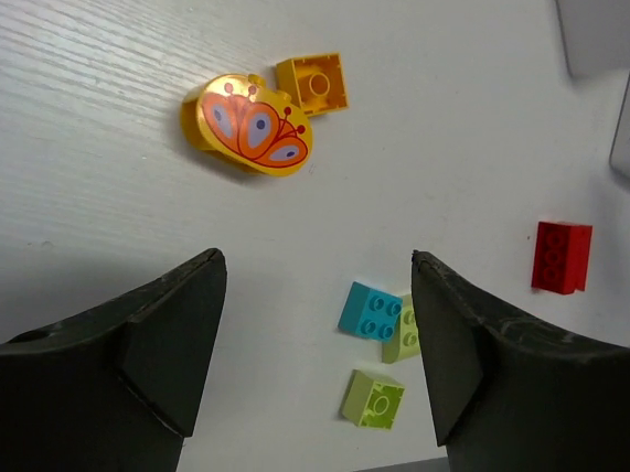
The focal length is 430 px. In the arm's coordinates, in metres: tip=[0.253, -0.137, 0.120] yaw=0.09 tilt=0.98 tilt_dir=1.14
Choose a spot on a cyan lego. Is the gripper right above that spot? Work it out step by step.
Cyan lego: pixel (371, 311)
Going straight down, the gripper lands at: (209, 229)
Gap right in the picture ≈ 0.099 m
Gap up in the picture ≈ -0.059 m
Picture right, in the arm's axes = (cos(yaw), sin(yaw)) = (cos(0.09), sin(0.09)) = (0.996, 0.090)
Picture up, in the arm's axes = (-sin(yaw), cos(yaw)) = (-0.090, 0.996)
Move = gap right × picture right + gap up × picture up = 0.099 × (0.996, 0.090) + (-0.059) × (-0.090, 0.996) = (0.104, -0.050) m
Target = tip + move = (0.253, -0.137) + (0.104, -0.050) = (0.357, -0.187) m
Length of the move = √(0.104² + (-0.050)²) = 0.115 m
Lined up (within 0.02 m)? 0.115 ≥ 0.02, so no
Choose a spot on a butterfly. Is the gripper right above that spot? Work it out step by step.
Butterfly: pixel (251, 129)
Going straight down, the gripper lands at: (209, 229)
Gap right in the picture ≈ 0.010 m
Gap up in the picture ≈ 0.051 m
Picture right, in the arm's axes = (cos(yaw), sin(yaw)) = (cos(0.09), sin(0.09)) = (0.996, 0.090)
Picture up, in the arm's axes = (-sin(yaw), cos(yaw)) = (-0.090, 0.996)
Move = gap right × picture right + gap up × picture up = 0.010 × (0.996, 0.090) + 0.051 × (-0.090, 0.996) = (0.005, 0.052) m
Target = tip + move = (0.253, -0.137) + (0.005, 0.052) = (0.258, -0.085) m
Length of the move = √(0.005² + 0.052²) = 0.052 m
Lined up (within 0.02 m)? 0.052 ≥ 0.02, so no
